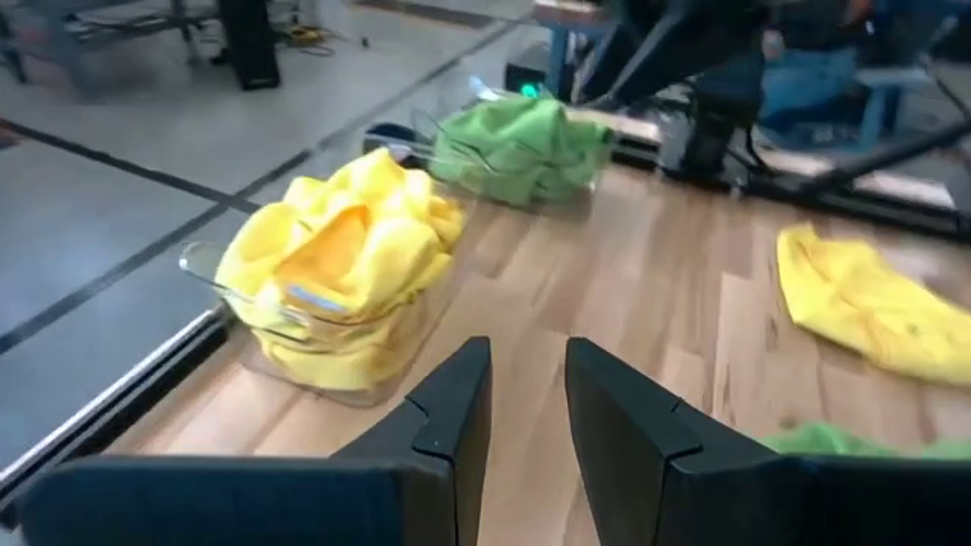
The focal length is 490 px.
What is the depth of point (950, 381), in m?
0.449
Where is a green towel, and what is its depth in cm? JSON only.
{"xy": [524, 156], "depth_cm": 59.0}
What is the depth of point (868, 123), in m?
1.931
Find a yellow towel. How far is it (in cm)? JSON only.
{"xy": [349, 243], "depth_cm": 36.8}
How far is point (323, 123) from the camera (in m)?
2.881
